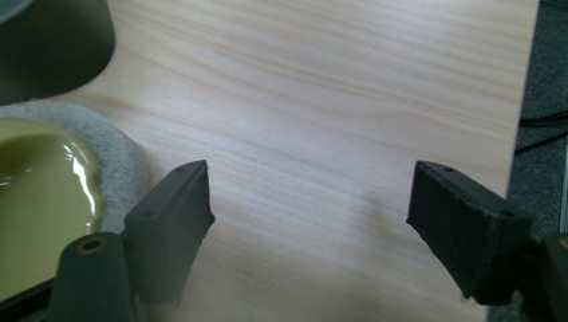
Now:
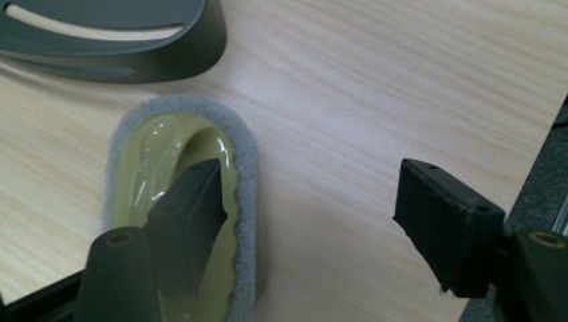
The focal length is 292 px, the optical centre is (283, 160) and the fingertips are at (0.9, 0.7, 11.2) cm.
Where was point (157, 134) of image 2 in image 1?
out of view
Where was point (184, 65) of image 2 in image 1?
[51, 78]
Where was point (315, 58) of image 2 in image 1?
[223, 55]
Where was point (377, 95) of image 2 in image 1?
[302, 88]
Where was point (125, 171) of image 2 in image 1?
out of view
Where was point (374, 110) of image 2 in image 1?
[300, 105]
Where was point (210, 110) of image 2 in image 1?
[69, 118]
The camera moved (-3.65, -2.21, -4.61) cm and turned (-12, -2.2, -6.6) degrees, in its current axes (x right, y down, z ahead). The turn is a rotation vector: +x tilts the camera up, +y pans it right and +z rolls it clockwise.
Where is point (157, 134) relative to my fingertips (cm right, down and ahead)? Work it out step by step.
Same point in image 1: out of view, so can't triangulate
Depth ≈ 13.7 cm
Right of the camera = (x - centre x) × depth / focal length = (157 - 283) × 13.7 / 292 = -5.9 cm
Down from the camera = (y - centre y) × depth / focal length = (134 - 160) × 13.7 / 292 = -1.2 cm
Offset = (right, down, depth) - fingertips = (-5.9, -1.2, 13.7) - (0.9, 0.7, 11.2) = (-6.8, -1.9, 2.5) cm
If I closed now, would that point be between the fingertips? no
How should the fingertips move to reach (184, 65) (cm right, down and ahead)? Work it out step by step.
Same point in image 1: (51, 78)
Lens distortion: small
Corrected for the turn = (51, 78) rotated by (12, 2.2, 6.6) degrees = (63, -18)
Disparity in x = 63 - 184 = -121 px
Pixels from centre = 63 - 283 = -220 px
Depth = (focal length × move right - pixels from centre × move ahead) / disparity = (292 × (-3.65) - (-220) × (-4.61)) / (-121) = (-1065.8 - 1014.2) / (-121) = -2080 / (-121) = 17.2 cm
Right of the camera = (x - centre x) × depth / focal length = (184 - 283) × 17.2 / 292 = -5.8 cm
Down from the camera = (y - centre y) × depth / focal length = (65 - 160) × 17.2 / 292 = -5.6 cm
Offset = (right, down, depth) - fingertips = (-5.8, -5.6, 17.2) - (0.9, 0.7, 11.2) = (-6.7, -6.3, 6.0) cm
If I closed now, would that point be between the fingertips? no
